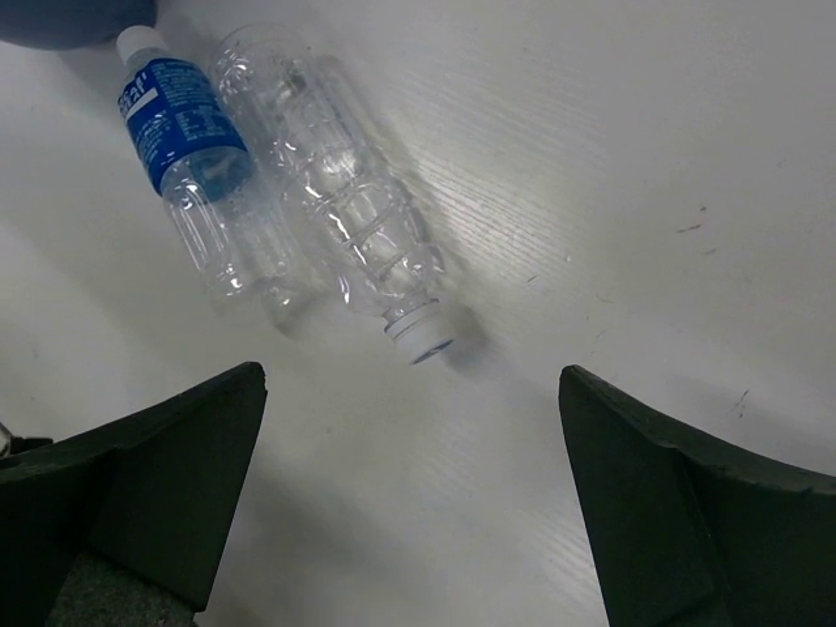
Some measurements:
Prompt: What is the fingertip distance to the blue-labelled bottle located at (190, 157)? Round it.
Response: My estimate: 23cm.

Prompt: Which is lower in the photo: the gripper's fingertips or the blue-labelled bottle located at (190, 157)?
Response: In the photo, the gripper's fingertips appear lower than the blue-labelled bottle located at (190, 157).

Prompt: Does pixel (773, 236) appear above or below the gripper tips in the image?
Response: Pixel (773, 236) appears above the gripper tips in the image.

